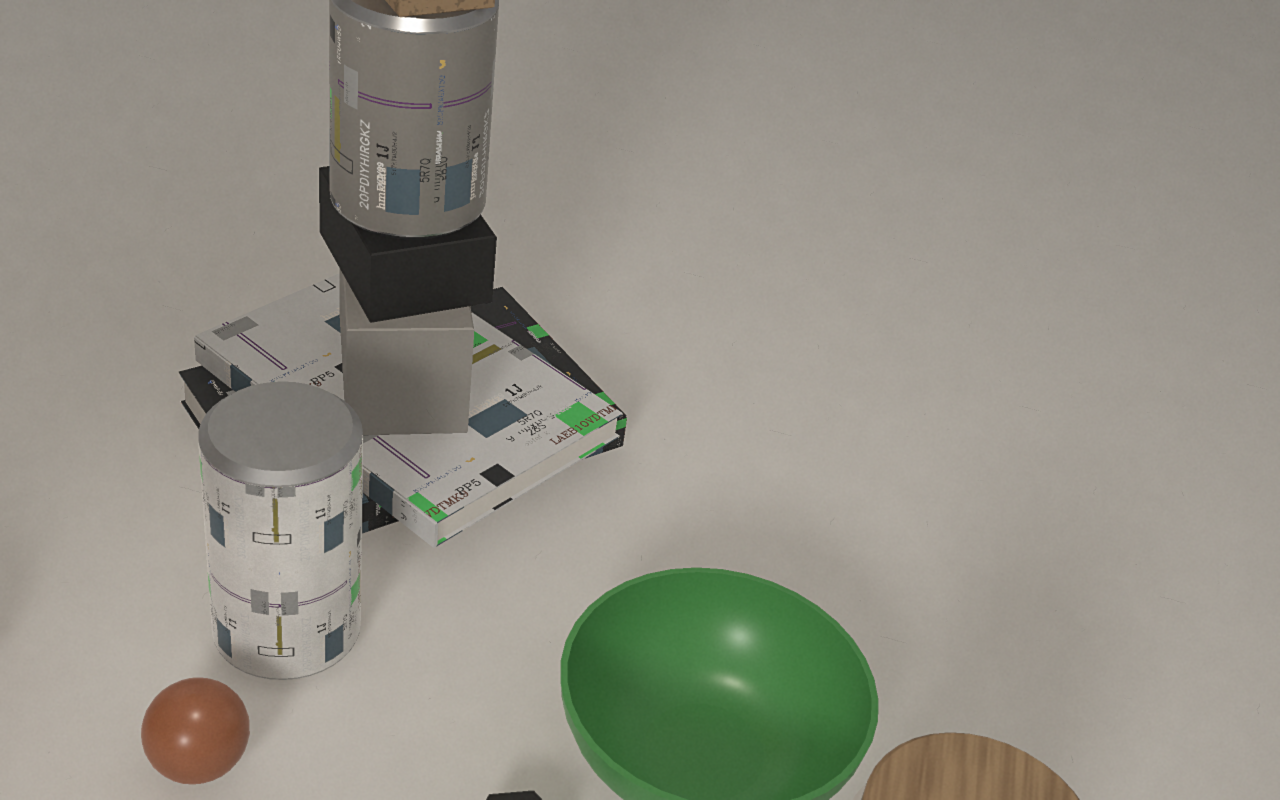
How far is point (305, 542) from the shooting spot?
0.64m

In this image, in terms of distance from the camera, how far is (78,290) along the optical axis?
0.90 m

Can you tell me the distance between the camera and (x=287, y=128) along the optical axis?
1074 mm

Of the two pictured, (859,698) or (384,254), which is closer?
(859,698)

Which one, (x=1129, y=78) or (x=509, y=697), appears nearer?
(x=509, y=697)

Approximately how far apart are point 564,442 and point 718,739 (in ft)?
0.58

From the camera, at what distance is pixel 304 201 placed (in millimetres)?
1003

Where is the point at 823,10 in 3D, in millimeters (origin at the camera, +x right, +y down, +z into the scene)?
(158, -335, 1342)

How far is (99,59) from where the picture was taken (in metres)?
1.12

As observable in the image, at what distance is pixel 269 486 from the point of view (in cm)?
61.7

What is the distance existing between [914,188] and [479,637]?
0.54 metres

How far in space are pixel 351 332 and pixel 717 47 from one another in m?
0.62

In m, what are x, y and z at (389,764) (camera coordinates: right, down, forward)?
(-0.106, 0.155, 0.662)

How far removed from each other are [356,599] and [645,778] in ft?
0.49

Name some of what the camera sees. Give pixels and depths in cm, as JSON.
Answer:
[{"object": "bowl", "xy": [716, 690], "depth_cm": 71.0}]

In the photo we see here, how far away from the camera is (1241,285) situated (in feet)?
3.48

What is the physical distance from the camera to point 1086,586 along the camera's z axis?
0.80 m

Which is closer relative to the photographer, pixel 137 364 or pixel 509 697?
pixel 509 697
